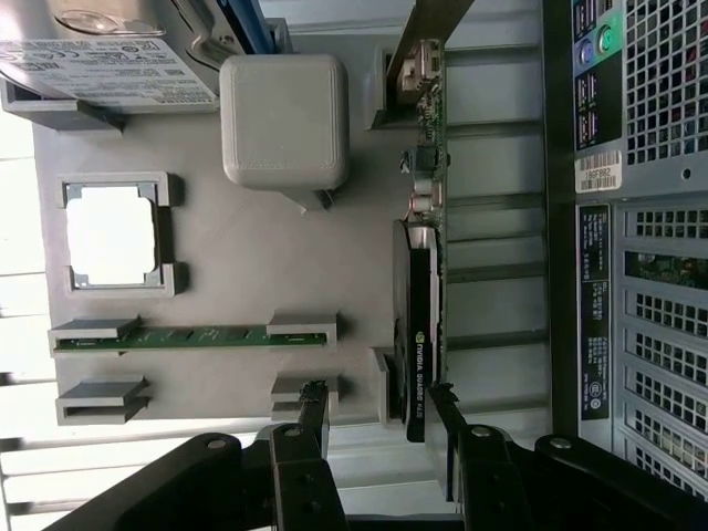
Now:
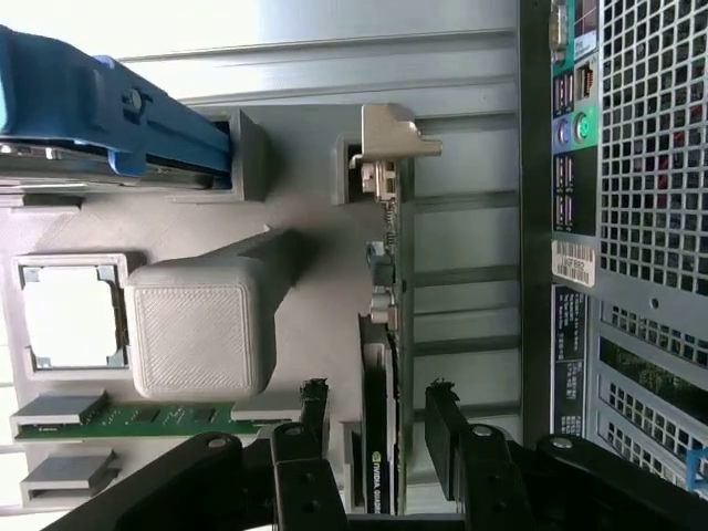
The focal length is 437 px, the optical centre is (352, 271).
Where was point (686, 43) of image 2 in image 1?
out of view
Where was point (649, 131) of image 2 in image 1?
[675, 13]
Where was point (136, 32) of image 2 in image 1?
out of view
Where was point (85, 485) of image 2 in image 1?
[120, 402]
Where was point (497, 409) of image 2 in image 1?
[523, 337]
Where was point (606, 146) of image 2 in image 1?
[631, 46]
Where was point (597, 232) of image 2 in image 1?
[624, 132]
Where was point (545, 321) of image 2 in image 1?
[570, 243]
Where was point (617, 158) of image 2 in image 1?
[643, 52]
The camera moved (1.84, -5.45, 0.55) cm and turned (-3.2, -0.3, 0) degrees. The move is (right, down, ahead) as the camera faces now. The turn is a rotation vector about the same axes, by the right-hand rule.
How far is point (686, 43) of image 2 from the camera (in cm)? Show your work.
In image 1: out of view, so can't triangulate
Depth ≈ 12.6 cm
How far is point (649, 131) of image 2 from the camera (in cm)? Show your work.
In image 1: (675, 13)
Lens distortion: small
Corrected for the turn = (675, 13) rotated by (3.2, 0.3, 0) degrees = (690, -22)
Parallax in y = -22 − 131 = -153 px
Pixels from centre = -22 − 271 = -293 px
Depth = (focal length × move down − pixels from centre × move ahead) ÷ parallax = (437 × (-5.45) − (-293) × 0.55) ÷ (-153) = (-2381.65 − (-161.15)) ÷ (-153) = -2220.5 ÷ (-153) = 14.5 cm
